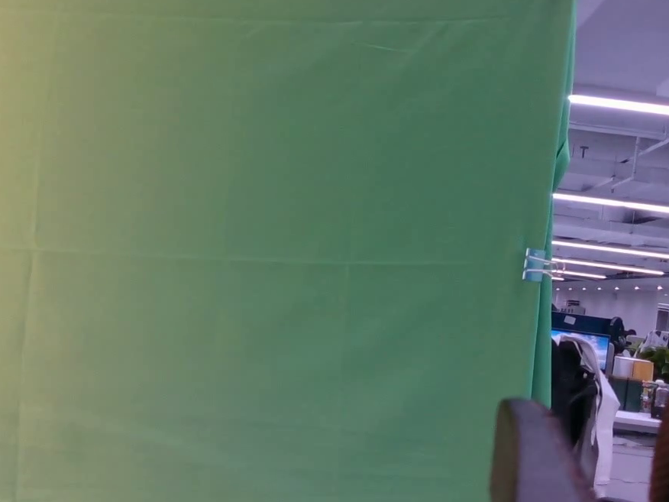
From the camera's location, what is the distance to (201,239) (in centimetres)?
67.0

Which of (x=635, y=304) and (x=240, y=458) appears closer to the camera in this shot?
(x=240, y=458)

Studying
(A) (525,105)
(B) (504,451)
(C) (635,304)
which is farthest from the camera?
(C) (635,304)

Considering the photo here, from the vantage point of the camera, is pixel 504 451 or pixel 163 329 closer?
pixel 504 451

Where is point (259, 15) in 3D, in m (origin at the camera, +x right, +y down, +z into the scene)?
(-0.071, -0.221, 0.661)

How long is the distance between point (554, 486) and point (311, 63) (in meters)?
0.614

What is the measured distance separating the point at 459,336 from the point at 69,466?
0.399 meters

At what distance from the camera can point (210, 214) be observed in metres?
0.669

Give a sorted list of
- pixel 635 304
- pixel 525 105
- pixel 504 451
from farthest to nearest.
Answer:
pixel 635 304, pixel 525 105, pixel 504 451

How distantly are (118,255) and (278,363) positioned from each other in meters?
0.186

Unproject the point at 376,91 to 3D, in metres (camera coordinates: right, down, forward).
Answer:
(0.040, -0.150, 0.655)

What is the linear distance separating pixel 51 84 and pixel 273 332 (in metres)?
0.318

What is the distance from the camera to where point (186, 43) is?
66.6 centimetres

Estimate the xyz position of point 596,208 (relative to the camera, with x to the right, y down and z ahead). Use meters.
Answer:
(2.391, -0.390, 6.281)

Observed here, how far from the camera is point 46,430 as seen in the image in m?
0.682

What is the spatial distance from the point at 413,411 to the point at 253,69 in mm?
360

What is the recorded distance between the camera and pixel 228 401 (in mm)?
672

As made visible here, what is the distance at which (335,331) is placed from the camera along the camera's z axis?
66.4 cm

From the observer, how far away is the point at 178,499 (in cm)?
67.6

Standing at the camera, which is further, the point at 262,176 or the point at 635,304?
the point at 635,304

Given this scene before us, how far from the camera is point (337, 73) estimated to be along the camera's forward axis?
0.657 meters

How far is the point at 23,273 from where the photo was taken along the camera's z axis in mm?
681

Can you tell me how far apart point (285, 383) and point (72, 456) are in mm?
219
